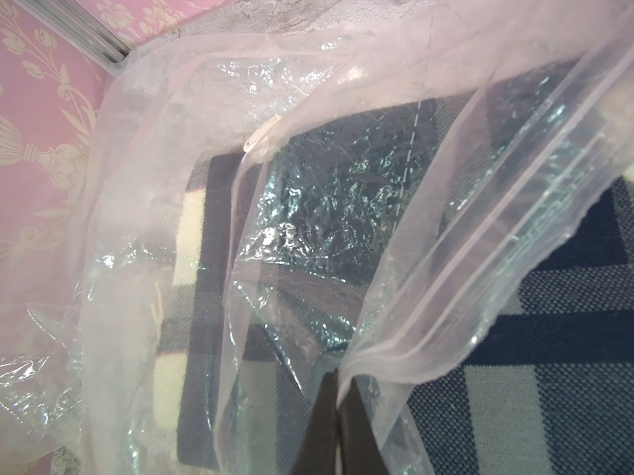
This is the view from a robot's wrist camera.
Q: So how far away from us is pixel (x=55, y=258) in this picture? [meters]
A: 0.377
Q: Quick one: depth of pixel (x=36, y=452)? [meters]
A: 0.299
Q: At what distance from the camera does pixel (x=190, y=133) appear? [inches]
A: 13.4
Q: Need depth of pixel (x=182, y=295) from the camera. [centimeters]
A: 25.9
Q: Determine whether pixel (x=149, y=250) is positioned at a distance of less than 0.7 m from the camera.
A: Yes.
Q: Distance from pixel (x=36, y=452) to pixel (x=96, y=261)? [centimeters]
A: 18.5
